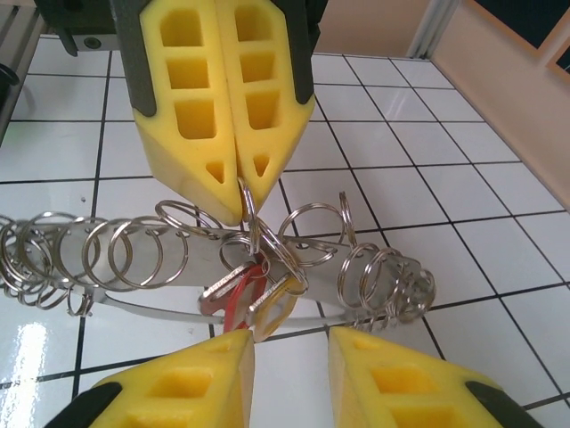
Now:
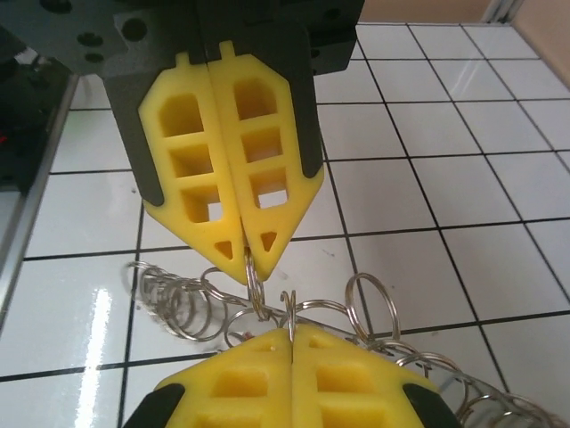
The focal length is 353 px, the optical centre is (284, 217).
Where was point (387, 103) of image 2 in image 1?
[330, 122]
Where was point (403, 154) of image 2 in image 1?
[346, 166]
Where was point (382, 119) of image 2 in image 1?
[325, 135]
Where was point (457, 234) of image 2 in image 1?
[396, 234]
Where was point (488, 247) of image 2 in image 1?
[424, 245]
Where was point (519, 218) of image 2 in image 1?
[448, 220]
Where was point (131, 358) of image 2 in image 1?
[83, 366]
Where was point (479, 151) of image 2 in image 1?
[411, 163]
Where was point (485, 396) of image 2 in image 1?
hidden
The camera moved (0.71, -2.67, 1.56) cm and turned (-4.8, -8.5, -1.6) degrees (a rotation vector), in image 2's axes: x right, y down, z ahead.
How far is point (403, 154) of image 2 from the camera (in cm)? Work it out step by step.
Same point in image 1: (346, 166)
Lens distortion: small
Without the rotation = (346, 166) rotated by (4.8, 8.5, 1.6) degrees = (405, 135)
Shift in y = 135 - 154 = -19 px
Pixels from centre = 135 - 217 = -82 px
Depth = (focal length * move down - pixels from centre * move ahead) / shift = (353 * (-2.67) - (-82) * 1.56) / (-19) = (-942.51 - (-127.92)) / (-19) = -814.59 / (-19) = 42.9 cm
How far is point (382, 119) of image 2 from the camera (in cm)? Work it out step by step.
Same point in image 1: (325, 135)
Lens distortion: small
Without the rotation = (325, 135) rotated by (4.8, 8.5, 1.6) degrees = (384, 102)
Shift in y = 102 - 119 = -17 px
Pixels from centre = 102 - 217 = -115 px
Depth = (focal length * move down - pixels from centre * move ahead) / shift = (353 * (-2.67) - (-115) * 1.56) / (-17) = (-942.51 - (-179.4)) / (-17) = -763.11 / (-17) = 44.9 cm
